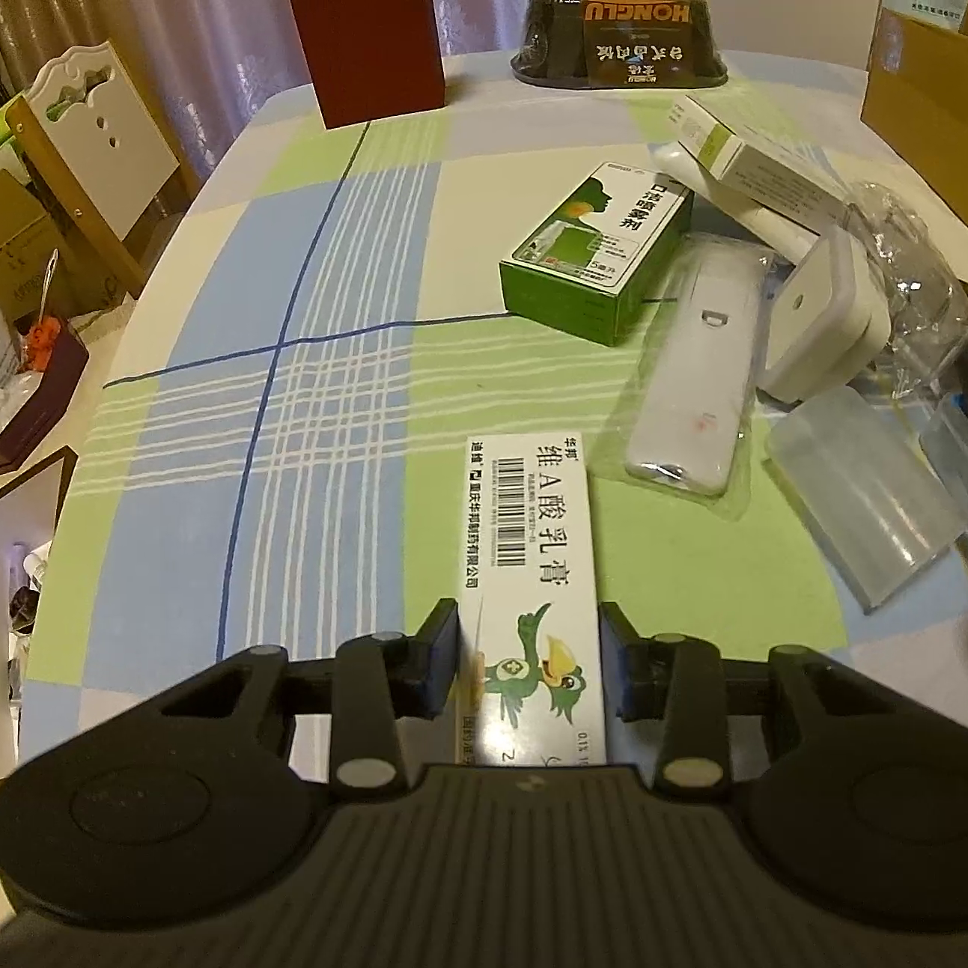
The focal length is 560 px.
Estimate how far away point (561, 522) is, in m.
0.158
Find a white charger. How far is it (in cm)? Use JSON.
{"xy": [821, 323], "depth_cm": 17.3}
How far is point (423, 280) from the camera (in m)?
0.268
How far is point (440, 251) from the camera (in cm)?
27.9
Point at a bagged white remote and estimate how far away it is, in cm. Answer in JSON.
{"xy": [694, 375], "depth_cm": 20.8}
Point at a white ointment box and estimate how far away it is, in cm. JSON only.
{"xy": [537, 540], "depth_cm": 15.5}
